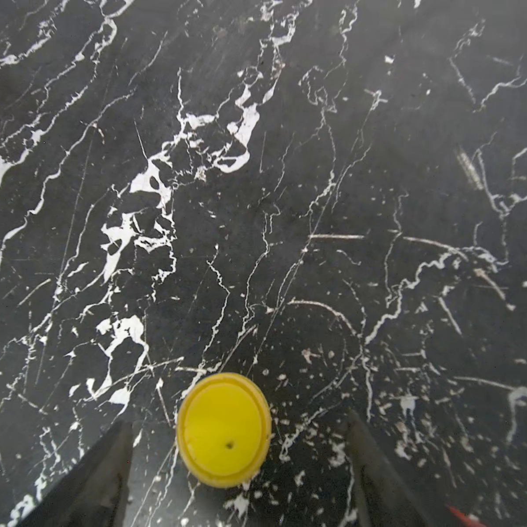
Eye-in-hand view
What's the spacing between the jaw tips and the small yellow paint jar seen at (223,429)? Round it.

0.01 m

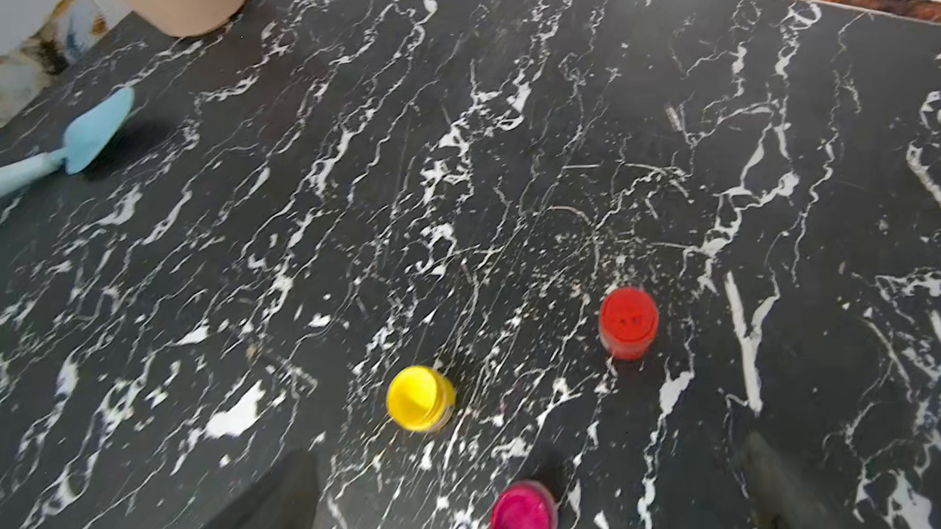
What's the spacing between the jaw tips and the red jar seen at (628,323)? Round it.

0.16 m

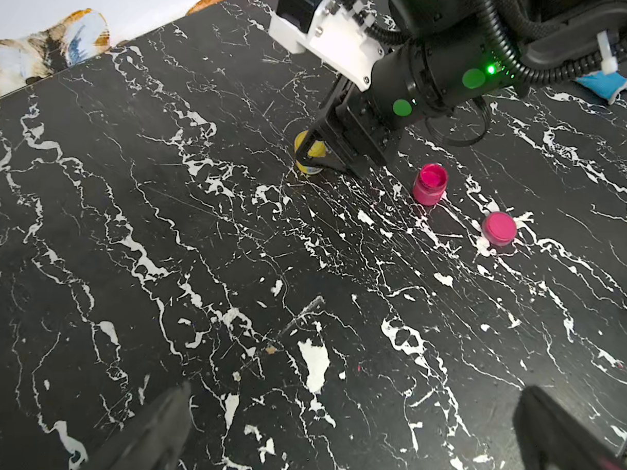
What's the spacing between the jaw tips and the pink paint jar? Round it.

0.30 m

